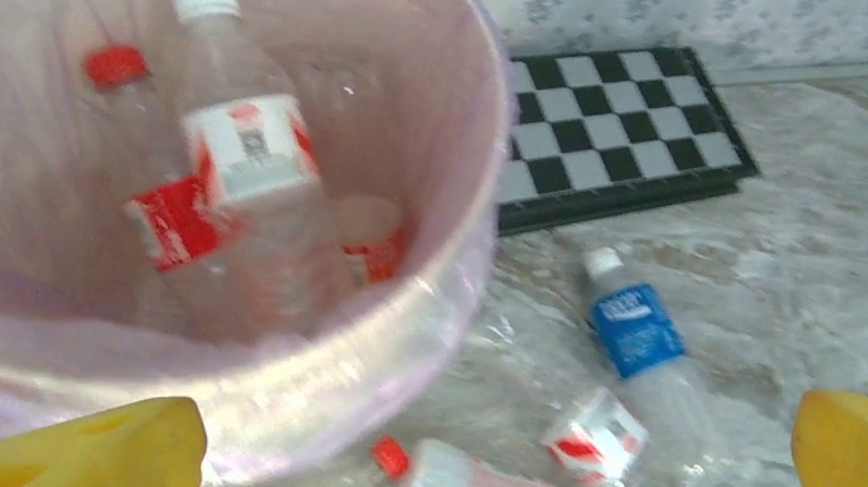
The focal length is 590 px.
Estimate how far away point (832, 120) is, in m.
0.75
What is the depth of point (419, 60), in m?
0.32
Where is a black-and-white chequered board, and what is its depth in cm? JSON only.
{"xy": [621, 131], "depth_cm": 61.3}
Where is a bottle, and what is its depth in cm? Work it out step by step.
Location: (251, 146)
Edges: (198, 176), (309, 139)
Apparent span = √((309 − 198)² + (176 − 139)²) = 117 px
Actual span ≈ 5.9 cm
Depth = focal length × actual span / apparent span = 590 × 5.9 / 117 = 29.8 cm
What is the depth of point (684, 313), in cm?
57.3
